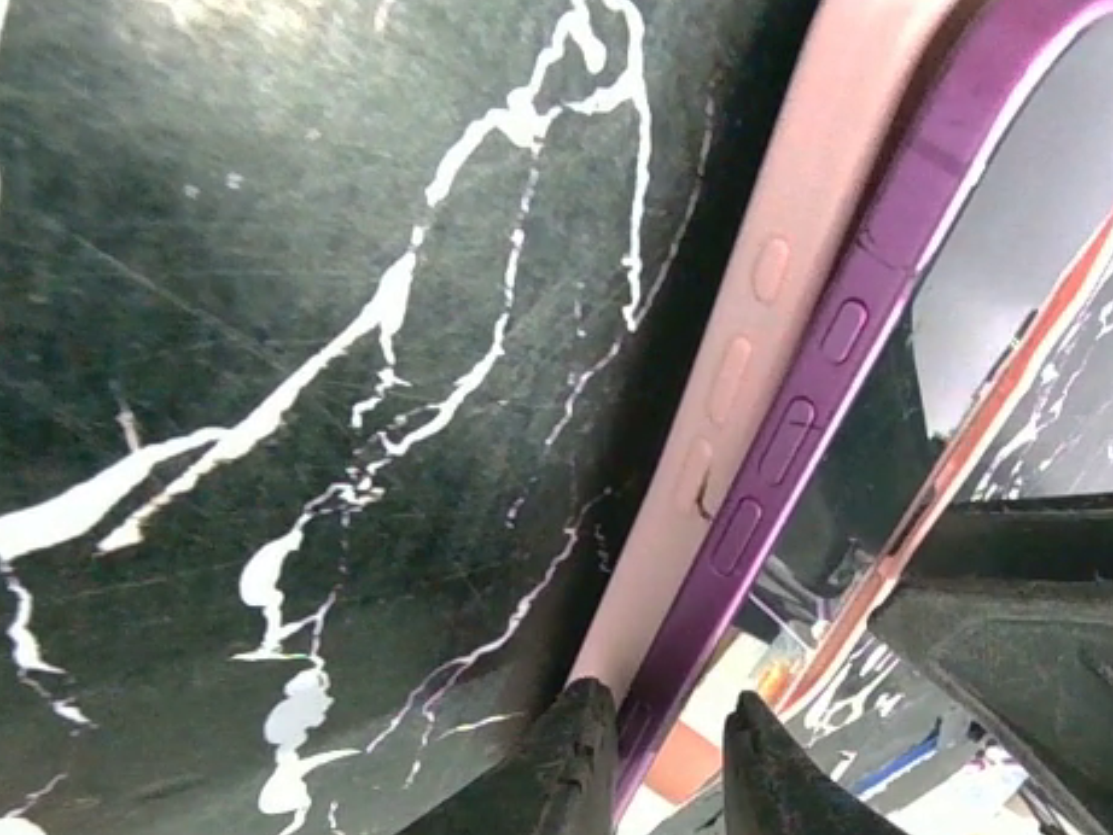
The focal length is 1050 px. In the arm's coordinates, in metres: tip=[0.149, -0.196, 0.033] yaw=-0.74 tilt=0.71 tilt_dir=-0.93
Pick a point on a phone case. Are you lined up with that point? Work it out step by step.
Phone case: pixel (764, 322)
Where the gripper would land, going straight down: (664, 696)
Offset right in the picture ≈ 0.022 m
Offset up in the picture ≈ 0.054 m
Picture right, in the arm's axes = (cos(yaw), sin(yaw)) = (cos(-0.74), sin(-0.74)) = (0.738, -0.674)
Picture up, in the arm's axes = (-sin(yaw), cos(yaw)) = (0.674, 0.738)
Move = offset right * picture right + offset up * picture up = 0.022 * (0.738, -0.674) + 0.054 * (0.674, 0.738) = (0.053, 0.025) m
Goal = tip + move = (0.149, -0.196) + (0.053, 0.025) = (0.202, -0.171) m
Length of the move = sqrt(0.053^2 + 0.025^2) = 0.059 m
Lined up (within 0.02 m)? 0.059 >= 0.02, so no
